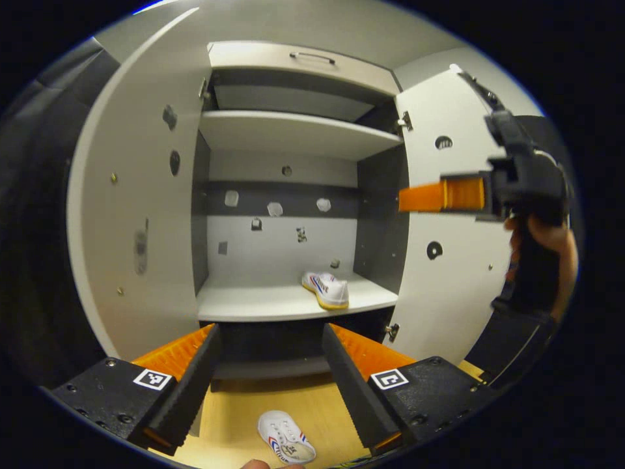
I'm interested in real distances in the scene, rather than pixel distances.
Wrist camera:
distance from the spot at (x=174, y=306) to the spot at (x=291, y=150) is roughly 540 mm
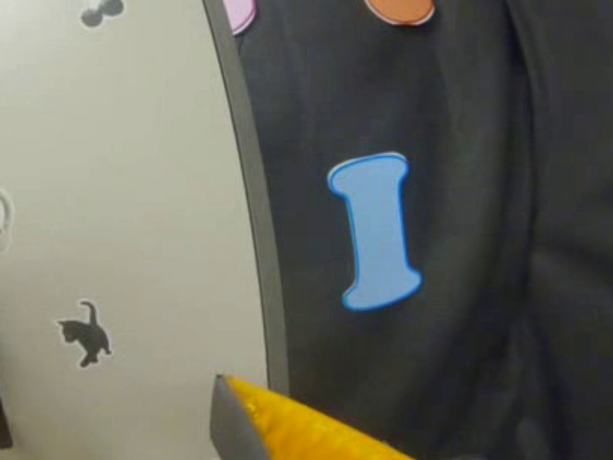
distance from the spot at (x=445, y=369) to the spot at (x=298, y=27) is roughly 842 mm
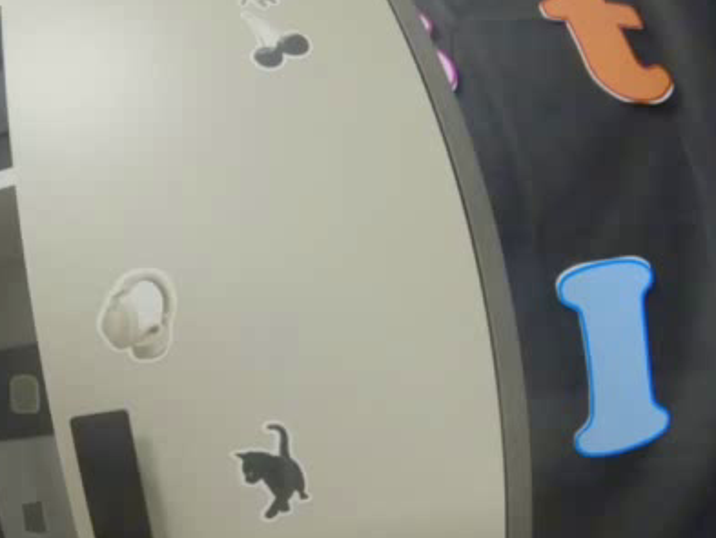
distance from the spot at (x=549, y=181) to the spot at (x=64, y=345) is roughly 780 mm
